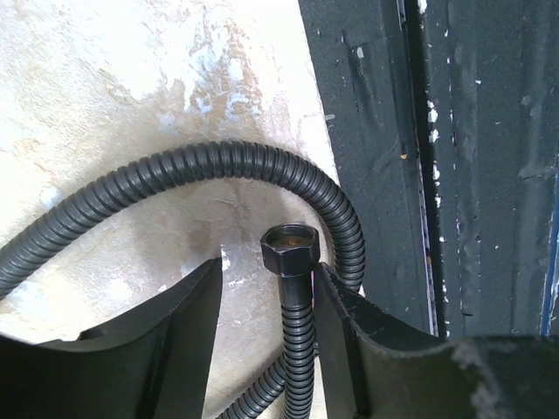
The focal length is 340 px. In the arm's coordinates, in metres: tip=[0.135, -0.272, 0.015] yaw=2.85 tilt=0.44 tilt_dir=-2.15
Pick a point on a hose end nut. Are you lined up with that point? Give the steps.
Hose end nut: pixel (290, 244)
Going straight down, the gripper lands at: (265, 261)
Error right in the image ≈ 0.009 m
Error up in the image ≈ 0.016 m
Image right, in the arm's axes = (cos(yaw), sin(yaw)) = (cos(2.85), sin(2.85)) = (-0.958, 0.287)
Image up, in the arm's axes = (-sin(yaw), cos(yaw)) = (-0.287, -0.958)
Move = error right * image right + error up * image up = 0.009 * (-0.958, 0.287) + 0.016 * (-0.287, -0.958) = (-0.013, -0.013) m
Goal = tip + move = (0.135, -0.272) + (-0.013, -0.013) = (0.122, -0.285) m
Distance to move = sqrt((-0.013)^2 + (-0.013)^2) = 0.018 m
Lined up (within 0.02 m)? 0.018 < 0.02, so yes
